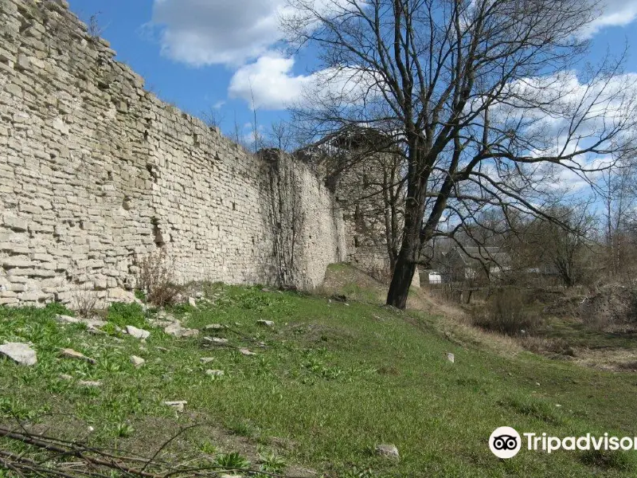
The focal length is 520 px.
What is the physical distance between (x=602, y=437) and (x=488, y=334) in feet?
39.7

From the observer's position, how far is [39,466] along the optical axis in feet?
8.57

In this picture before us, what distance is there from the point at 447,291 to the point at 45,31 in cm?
2532

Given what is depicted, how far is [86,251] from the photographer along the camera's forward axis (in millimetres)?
8352

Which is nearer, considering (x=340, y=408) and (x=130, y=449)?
(x=130, y=449)

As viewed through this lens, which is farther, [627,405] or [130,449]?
[627,405]

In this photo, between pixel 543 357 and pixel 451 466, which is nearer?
pixel 451 466

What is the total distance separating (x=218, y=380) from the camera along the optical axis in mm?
5650

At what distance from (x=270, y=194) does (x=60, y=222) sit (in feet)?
30.9

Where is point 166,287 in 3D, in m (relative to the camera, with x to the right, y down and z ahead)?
(-2.88, 0.91, 9.81)

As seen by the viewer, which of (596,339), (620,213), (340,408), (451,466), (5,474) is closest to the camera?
(5,474)

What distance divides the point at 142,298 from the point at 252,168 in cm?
706

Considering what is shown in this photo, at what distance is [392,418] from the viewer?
4.99 m

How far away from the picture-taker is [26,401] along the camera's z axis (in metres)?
3.80

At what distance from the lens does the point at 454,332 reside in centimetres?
1475

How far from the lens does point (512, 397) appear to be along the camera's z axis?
667 cm

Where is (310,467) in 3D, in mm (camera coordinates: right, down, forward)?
(-61, 1638, 3753)

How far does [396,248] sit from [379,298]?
3.30m

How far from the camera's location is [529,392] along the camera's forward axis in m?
9.15

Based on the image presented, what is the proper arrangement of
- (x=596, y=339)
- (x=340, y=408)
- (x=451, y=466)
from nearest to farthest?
(x=451, y=466)
(x=340, y=408)
(x=596, y=339)

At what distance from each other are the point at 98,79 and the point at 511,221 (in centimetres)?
1138

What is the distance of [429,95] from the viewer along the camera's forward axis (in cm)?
1487

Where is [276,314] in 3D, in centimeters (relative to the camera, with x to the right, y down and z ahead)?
(-85, 153, 1065)
